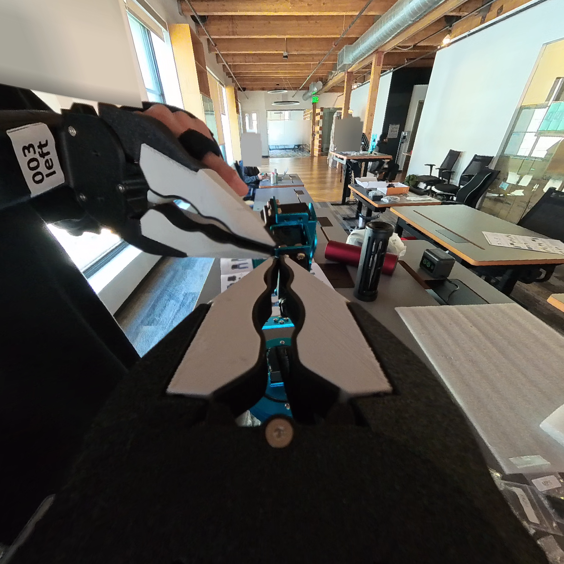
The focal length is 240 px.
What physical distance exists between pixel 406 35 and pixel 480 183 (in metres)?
3.524

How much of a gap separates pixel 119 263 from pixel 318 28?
5.766 metres

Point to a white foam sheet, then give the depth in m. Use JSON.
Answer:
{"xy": [488, 366], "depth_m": 0.403}

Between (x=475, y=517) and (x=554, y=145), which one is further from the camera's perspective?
(x=554, y=145)

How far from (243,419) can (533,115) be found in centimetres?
577.7

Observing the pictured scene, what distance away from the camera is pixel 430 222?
78.52 inches

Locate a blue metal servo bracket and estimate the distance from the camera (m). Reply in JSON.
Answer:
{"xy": [293, 222], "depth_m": 0.166}

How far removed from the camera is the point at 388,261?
0.640 m

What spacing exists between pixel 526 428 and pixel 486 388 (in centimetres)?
5.9

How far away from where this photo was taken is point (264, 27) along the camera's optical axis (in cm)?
457.8

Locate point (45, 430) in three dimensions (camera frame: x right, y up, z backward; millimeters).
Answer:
(-229, -144, -229)

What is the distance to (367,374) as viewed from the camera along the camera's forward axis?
6.8cm

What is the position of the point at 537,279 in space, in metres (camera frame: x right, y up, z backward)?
(2.057, 0.018, -1.903)

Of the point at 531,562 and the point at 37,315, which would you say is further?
the point at 37,315

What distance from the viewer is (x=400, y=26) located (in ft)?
12.260

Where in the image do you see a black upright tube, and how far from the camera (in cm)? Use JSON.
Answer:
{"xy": [370, 259], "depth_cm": 51.5}

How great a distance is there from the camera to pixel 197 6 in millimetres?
3907

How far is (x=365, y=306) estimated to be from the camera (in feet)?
1.816

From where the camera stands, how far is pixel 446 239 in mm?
1680

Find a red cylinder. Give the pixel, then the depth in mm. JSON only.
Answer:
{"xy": [345, 253], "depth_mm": 698}

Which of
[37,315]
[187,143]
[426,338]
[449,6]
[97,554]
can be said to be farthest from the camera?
[449,6]
